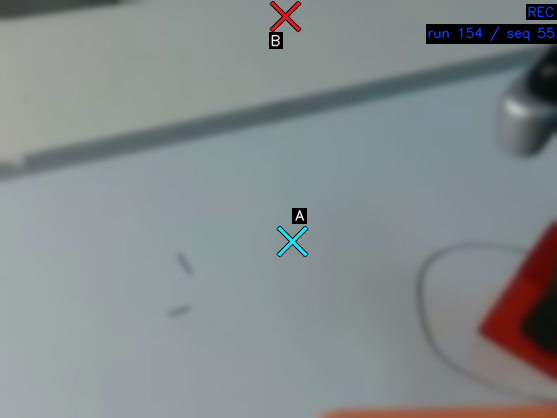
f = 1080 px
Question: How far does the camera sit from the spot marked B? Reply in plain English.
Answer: It's about 78.7cm away.

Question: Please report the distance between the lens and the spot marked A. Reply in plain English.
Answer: 61.6cm, roughly.

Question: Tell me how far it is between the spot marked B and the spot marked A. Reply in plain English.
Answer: Around 23.0cm, point to point.

